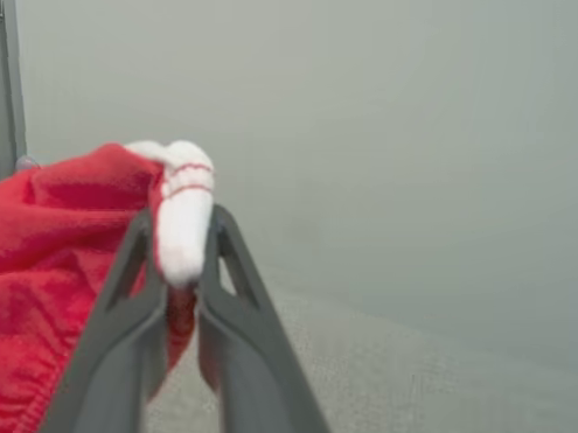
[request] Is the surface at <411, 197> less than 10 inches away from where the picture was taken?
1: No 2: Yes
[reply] 1
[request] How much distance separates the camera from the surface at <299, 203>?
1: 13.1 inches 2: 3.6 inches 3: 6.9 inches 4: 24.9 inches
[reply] 4
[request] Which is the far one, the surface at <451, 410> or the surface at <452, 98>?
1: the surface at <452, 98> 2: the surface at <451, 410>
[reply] 1
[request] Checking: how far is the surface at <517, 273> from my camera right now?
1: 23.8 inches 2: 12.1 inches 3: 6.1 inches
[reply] 1
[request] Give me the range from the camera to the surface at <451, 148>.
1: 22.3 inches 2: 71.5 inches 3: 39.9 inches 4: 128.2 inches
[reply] 1
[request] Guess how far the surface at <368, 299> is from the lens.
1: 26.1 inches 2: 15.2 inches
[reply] 1
